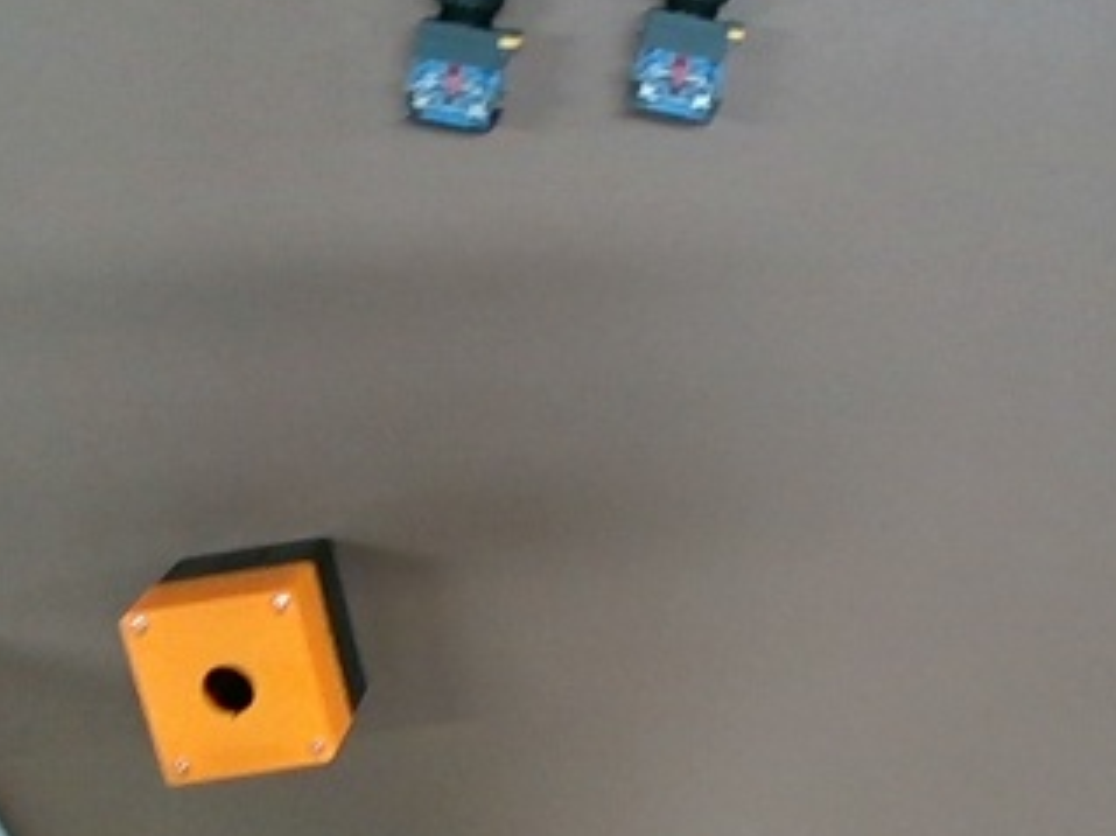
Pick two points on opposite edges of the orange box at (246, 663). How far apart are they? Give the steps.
Physical size: about 8.8 cm
Edge pixels: (137, 688), (352, 639)
Size in pixels = sqrt((352 - 137)^2 + (688 - 639)^2) = 221 px
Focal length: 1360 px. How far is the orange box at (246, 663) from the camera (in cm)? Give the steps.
Distance = focal length * physical size / size in pixels = 1360 * 8.8 / 221 = 54.2 cm
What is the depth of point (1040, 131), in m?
0.564
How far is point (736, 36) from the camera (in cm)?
54.3
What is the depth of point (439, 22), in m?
0.527
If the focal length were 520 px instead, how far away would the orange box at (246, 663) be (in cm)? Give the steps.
Distance = focal length * physical size / size in pixels = 520 * 8.8 / 221 = 20.7 cm
